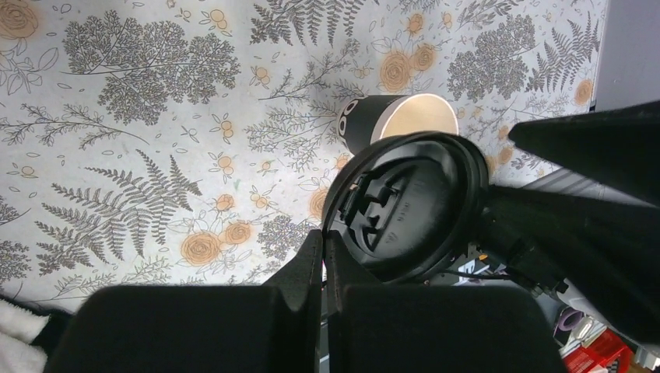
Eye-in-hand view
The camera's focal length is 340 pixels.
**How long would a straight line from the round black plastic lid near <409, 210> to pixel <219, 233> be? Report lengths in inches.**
10.1

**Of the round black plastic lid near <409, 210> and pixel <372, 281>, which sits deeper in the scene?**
round black plastic lid near <409, 210>

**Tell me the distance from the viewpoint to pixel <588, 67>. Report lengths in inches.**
20.3

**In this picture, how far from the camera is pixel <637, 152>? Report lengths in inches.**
5.0

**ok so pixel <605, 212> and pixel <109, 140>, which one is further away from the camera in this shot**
pixel <109, 140>

